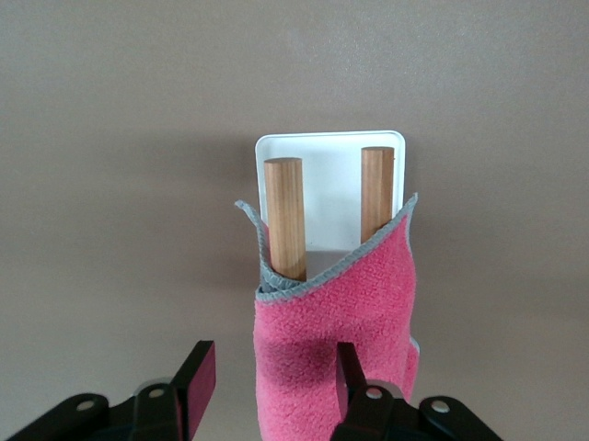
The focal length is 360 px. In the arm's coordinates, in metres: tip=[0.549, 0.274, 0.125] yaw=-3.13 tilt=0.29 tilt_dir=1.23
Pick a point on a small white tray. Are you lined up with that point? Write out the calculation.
Small white tray: at (329, 155)
Where the gripper would land: (275, 359)
Gap right in the image ≈ 0.023 m
Gap up in the image ≈ 0.072 m
Image right, in the arm's axes = (cos(yaw), sin(yaw)) = (cos(-3.13), sin(-3.13)) = (-1.000, -0.012)
Image up, in the arm's axes = (-sin(yaw), cos(yaw)) = (0.012, -1.000)
Move = gap right · image right + gap up · image up = 0.023 · (-1.000, -0.012) + 0.072 · (0.012, -1.000) = (-0.022, -0.072) m
Goal = tip + move = (0.549, 0.274) + (-0.022, -0.072) = (0.527, 0.202) m
Length of the move = √((-0.022)² + (-0.072)²) = 0.075 m
Lined up (within 0.02 m)? 0.075 ≥ 0.02, so no
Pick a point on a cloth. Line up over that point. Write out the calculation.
Cloth: at (359, 302)
Where the gripper would land: (275, 359)
Gap right in the image ≈ 0.037 m
Gap up in the image ≈ 0.029 m
Image right, in the arm's axes = (cos(yaw), sin(yaw)) = (cos(-3.13), sin(-3.13)) = (-1.000, -0.012)
Image up, in the arm's axes = (-sin(yaw), cos(yaw)) = (0.012, -1.000)
Move = gap right · image right + gap up · image up = 0.037 · (-1.000, -0.012) + 0.029 · (0.012, -1.000) = (-0.037, -0.029) m
Goal = tip + move = (0.549, 0.274) + (-0.037, -0.029) = (0.512, 0.245) m
Length of the move = √((-0.037)² + (-0.029)²) = 0.047 m
Lined up before the move (within 0.02 m)? 0.047 ≥ 0.02, so no
